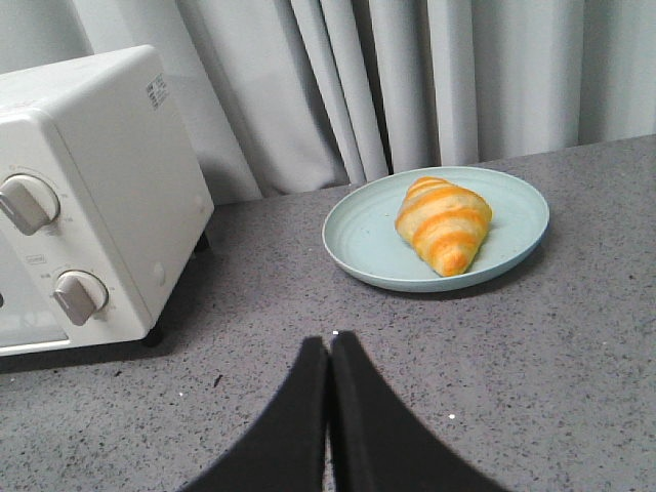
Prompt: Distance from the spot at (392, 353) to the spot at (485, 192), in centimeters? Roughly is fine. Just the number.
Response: 22

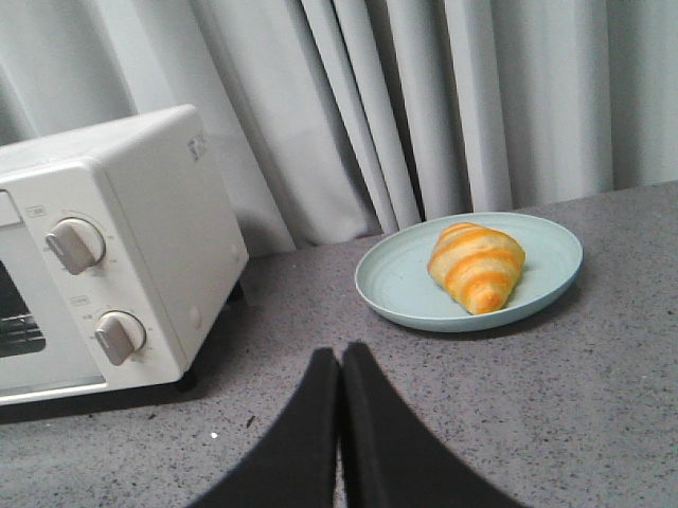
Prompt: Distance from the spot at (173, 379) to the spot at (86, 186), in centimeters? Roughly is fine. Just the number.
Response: 16

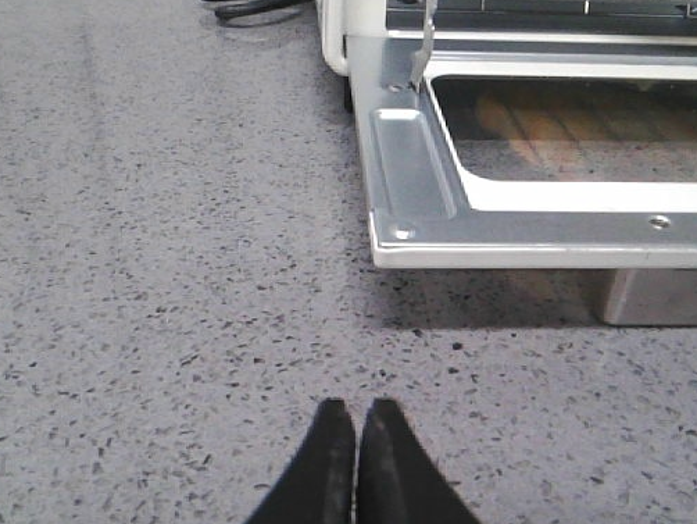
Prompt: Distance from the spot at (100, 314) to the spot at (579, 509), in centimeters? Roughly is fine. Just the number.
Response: 15

